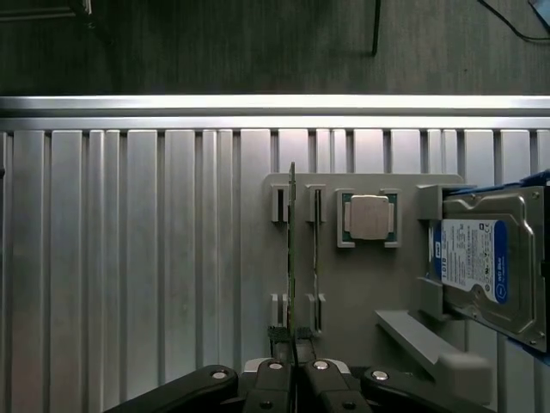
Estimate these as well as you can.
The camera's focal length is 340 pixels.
### How far would I have to move to get from the grey holder at (361, 285) to the bench at (130, 259) in a straight line?
The grey holder at (361, 285) and the bench at (130, 259) are 0.241m apart.

### How far does the camera sit from the grey holder at (361, 285)?
The grey holder at (361, 285) is at a depth of 0.347m.

### What's the 3D distance the spot at (528, 329) to the spot at (469, 51)?
The real-world distance between the spot at (528, 329) and the spot at (469, 51) is approximately 1.351m.

### How far from the spot at (162, 233) is the spot at (338, 196)?
The straight-line distance between the spot at (338, 196) and the spot at (162, 233) is 0.185m.

